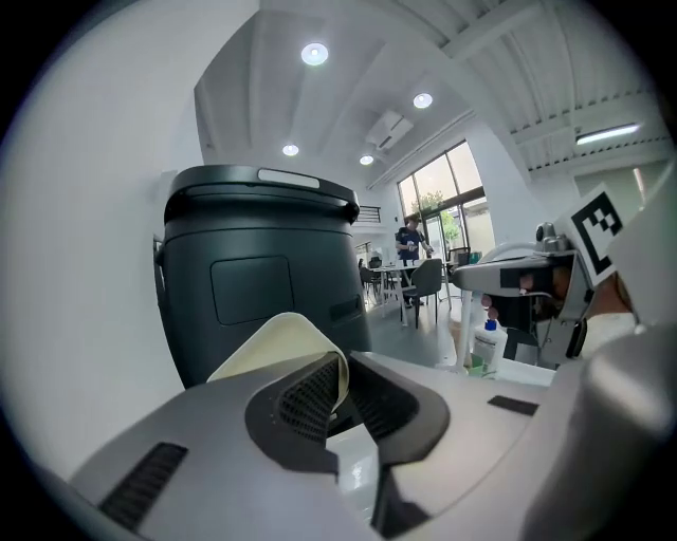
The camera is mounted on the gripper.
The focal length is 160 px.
Q: Which is nearest the camera out of the surface at <305, 306> and the surface at <478, 185>?
A: The surface at <305, 306>.
Q: How much further from the camera does the surface at <363, 190> appear to be than the surface at <239, 209> in centimetres?
A: 613.9 cm.
Q: Distance of the surface at <363, 190> relative to the surface at <239, 209> in centimetres?
A: 712.9 cm.
Q: What distance separates the surface at <280, 176> from the surface at <305, 306> in centimetres?
A: 28.0 cm.
Q: 60 cm — is the surface at <280, 176> closer than that to the camera? Answer yes or no.
A: Yes.
Q: What's the distance to the surface at <469, 320> from the camera position in centimetres?
A: 24.8 cm.
Q: Depth of the surface at <274, 172> from the viewer in centimetres?
A: 26.8 cm.
Q: How far is the surface at <478, 185> to the surface at <469, 320> in centimetres?
A: 519.9 cm.
